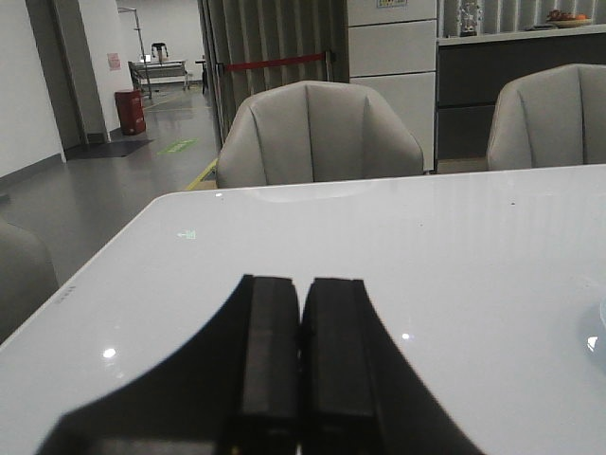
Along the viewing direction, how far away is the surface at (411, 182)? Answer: 87.8 centimeters
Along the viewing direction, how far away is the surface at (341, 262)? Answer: 58.8 centimeters
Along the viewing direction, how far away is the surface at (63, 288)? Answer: 58.7 centimeters
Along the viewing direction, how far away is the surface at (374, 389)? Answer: 7.7 centimeters
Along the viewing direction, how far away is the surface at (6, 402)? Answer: 39.3 centimeters
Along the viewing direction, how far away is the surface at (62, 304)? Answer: 54.7 centimeters
